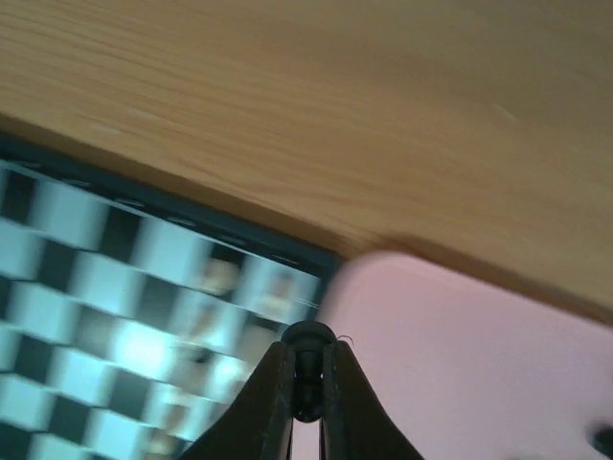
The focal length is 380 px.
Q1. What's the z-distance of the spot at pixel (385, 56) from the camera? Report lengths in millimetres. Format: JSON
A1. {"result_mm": 205}

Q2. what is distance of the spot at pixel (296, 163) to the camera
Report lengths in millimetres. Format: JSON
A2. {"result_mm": 217}

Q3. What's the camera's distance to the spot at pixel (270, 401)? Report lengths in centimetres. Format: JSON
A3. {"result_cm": 6.3}

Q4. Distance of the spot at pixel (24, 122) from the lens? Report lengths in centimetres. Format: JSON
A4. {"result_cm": 22.2}

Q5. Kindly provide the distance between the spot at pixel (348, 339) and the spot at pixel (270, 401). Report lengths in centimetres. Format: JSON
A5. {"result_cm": 17.4}

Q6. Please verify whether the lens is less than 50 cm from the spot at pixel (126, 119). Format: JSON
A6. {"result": true}

